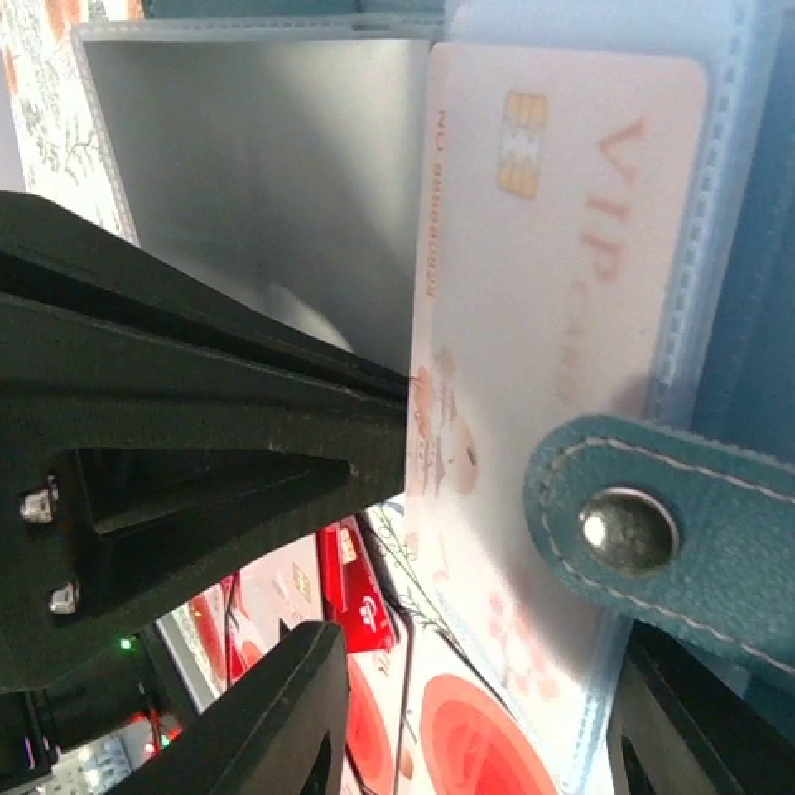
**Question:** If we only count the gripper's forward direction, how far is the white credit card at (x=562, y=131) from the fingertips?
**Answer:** 0.6 cm.

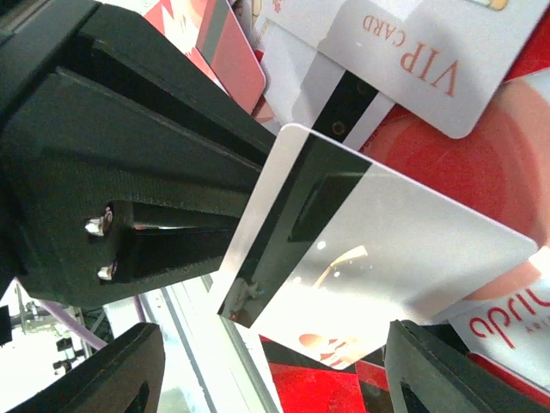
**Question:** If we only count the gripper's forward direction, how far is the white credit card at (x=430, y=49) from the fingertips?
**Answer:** 1.5 cm.

